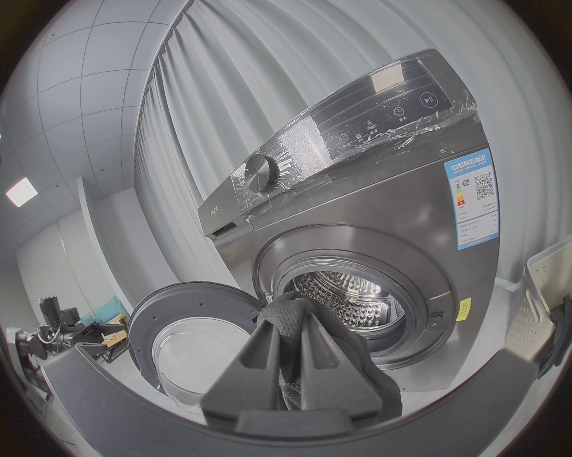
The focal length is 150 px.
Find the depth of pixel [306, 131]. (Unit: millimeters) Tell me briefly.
Looking through the camera, pixel [306, 131] is about 181 mm away.
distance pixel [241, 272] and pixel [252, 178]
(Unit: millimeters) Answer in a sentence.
Measured in 3D, the distance from pixel [241, 272] to pixel [252, 178] is 283 mm.
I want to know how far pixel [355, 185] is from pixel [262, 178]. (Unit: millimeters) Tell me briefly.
Between pixel [355, 185] and pixel [262, 178], the distance is 131 mm.
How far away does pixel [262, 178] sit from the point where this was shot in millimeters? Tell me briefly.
The photo places pixel [262, 178] at a depth of 224 mm.
